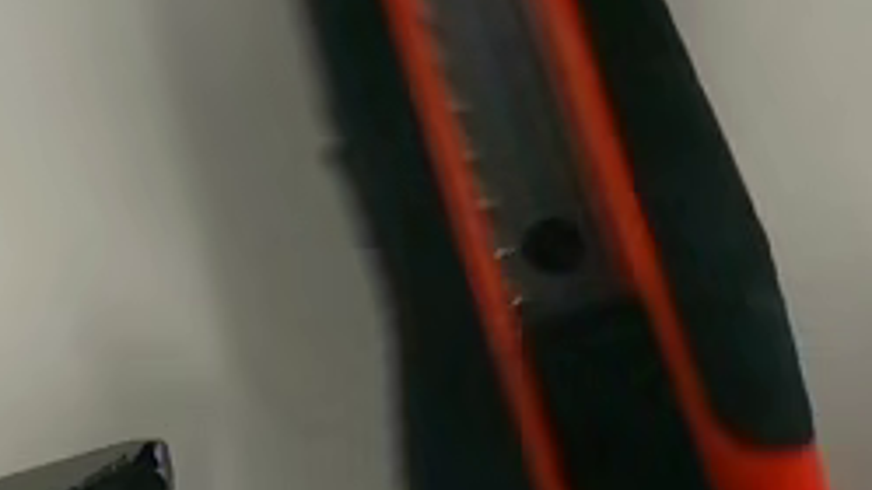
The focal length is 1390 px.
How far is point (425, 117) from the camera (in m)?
0.120
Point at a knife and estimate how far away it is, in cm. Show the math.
Pixel: (558, 348)
Opposite edges: (390, 298), (757, 221)
Span in pixels = sqrt((757 - 390)**2 + (298 - 221)**2) = 375 px
Physical span ~ 3.2 cm
Depth = focal length * physical span / span in pixels = 1390 * 3.2 / 375 = 11.9 cm
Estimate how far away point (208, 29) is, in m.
0.128
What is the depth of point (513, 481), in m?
0.115
